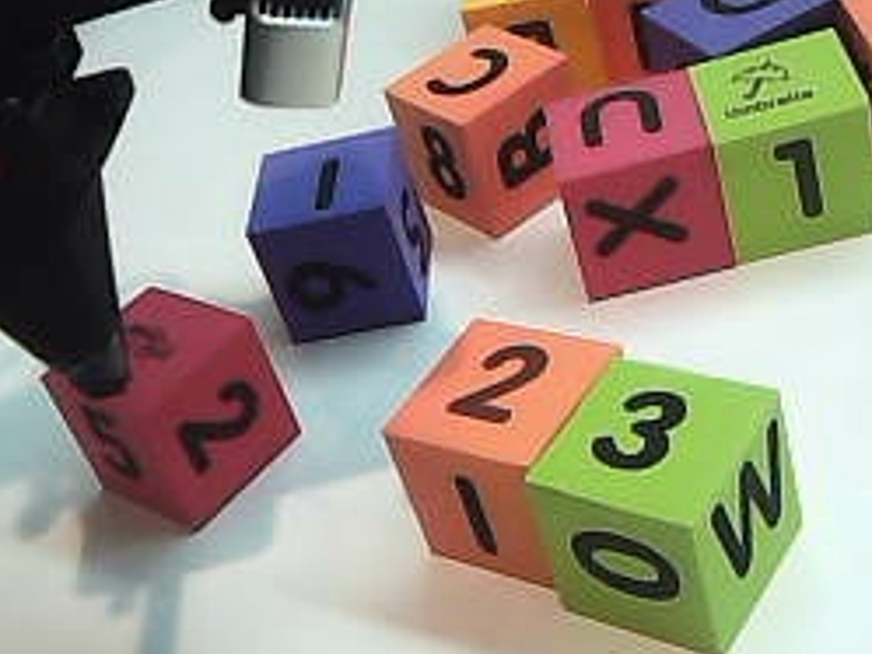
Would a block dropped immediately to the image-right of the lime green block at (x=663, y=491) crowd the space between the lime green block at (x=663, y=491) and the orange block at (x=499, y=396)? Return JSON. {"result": "no"}
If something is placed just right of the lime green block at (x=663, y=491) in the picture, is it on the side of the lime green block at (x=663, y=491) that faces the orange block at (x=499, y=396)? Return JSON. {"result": "no"}
